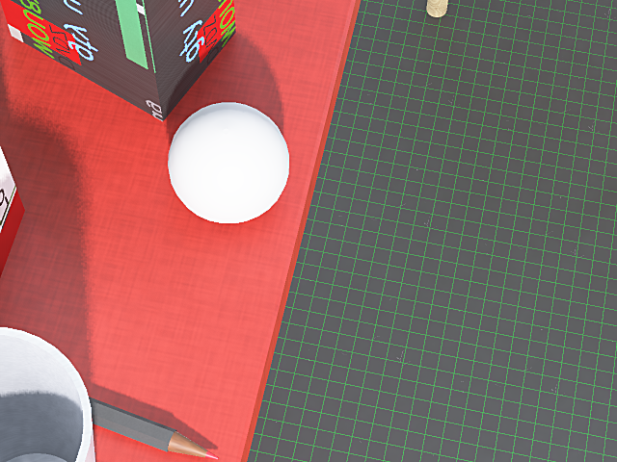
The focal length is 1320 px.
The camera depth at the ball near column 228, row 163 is 23.2 in.
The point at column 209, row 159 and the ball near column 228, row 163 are 0.3 in apart.
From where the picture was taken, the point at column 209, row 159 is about 23.2 in away.
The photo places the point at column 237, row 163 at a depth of 23.2 in.
